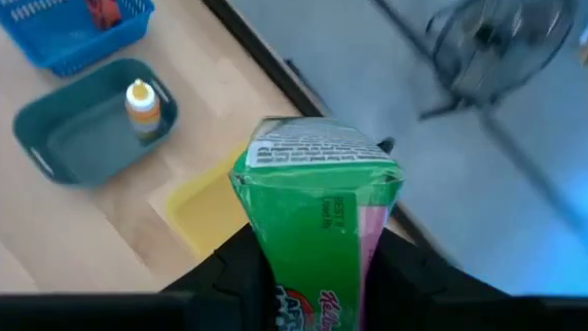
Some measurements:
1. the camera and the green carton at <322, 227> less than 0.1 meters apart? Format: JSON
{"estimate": true}
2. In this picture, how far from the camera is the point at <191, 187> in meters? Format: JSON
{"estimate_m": 0.42}
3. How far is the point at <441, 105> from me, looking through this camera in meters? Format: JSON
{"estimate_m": 1.66}
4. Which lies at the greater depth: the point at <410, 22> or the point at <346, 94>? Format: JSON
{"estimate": "point at <410, 22>"}
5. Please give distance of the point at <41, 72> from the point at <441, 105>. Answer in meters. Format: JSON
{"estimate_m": 1.64}
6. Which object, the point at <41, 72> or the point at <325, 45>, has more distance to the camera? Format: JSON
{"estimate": "point at <325, 45>"}
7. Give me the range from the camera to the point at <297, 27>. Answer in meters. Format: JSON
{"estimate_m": 1.53}
